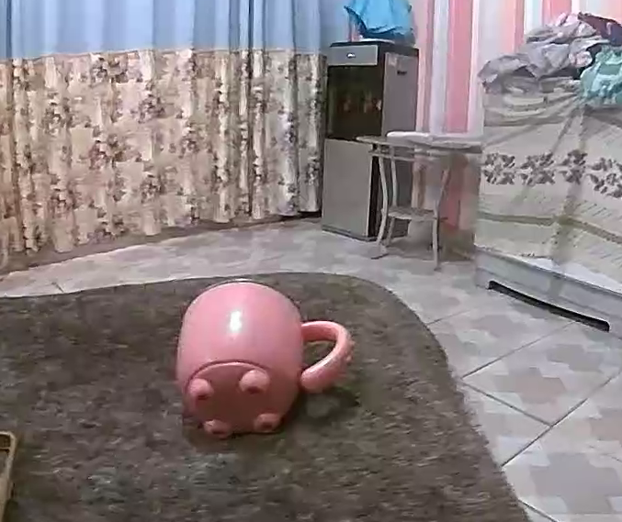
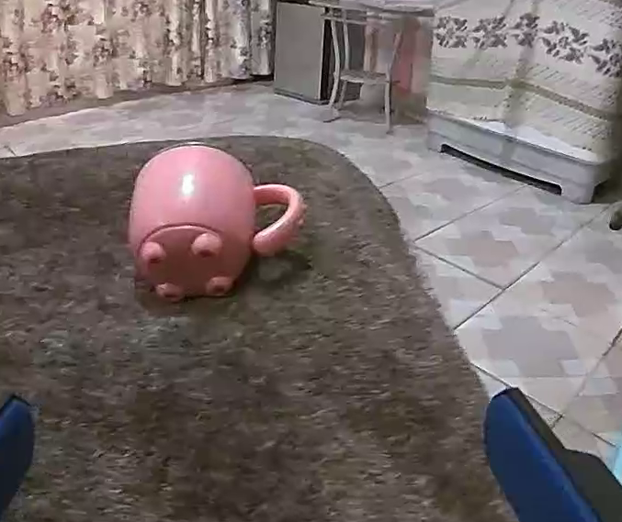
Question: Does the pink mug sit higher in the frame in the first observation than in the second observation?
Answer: No

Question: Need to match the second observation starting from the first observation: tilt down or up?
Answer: Down

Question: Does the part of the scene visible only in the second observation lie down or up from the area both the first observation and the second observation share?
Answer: Down

